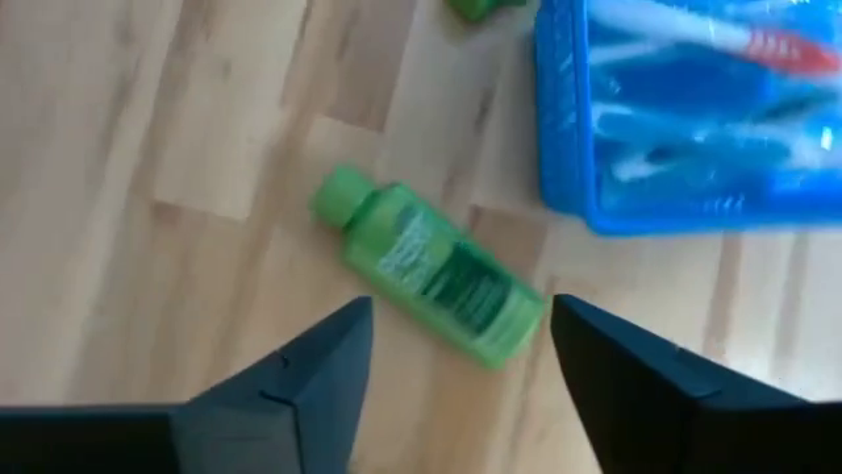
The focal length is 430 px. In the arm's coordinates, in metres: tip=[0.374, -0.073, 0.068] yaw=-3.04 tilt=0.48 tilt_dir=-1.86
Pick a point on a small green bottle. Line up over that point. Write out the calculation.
Small green bottle: pixel (430, 279)
Going straight down, the gripper lands at: (428, 296)
Offset right in the picture ≈ 0.001 m
Offset up in the picture ≈ 0.006 m
Picture right, in the arm's axes = (cos(yaw), sin(yaw)) = (cos(-3.04), sin(-3.04)) = (-0.995, -0.101)
Picture up, in the arm's axes = (-sin(yaw), cos(yaw)) = (0.101, -0.995)
Move = offset right × picture right + offset up × picture up = 0.001 × (-0.995, -0.101) + 0.006 × (0.101, -0.995) = (0.000, -0.006) m
New position = tip + move = (0.374, -0.073) + (0.000, -0.006) = (0.374, -0.079) m
Distance to move = √(0.000² + (-0.006)²) = 0.006 m
Lined up to begin with (within 0.02 m)? 0.006 < 0.02, so yes
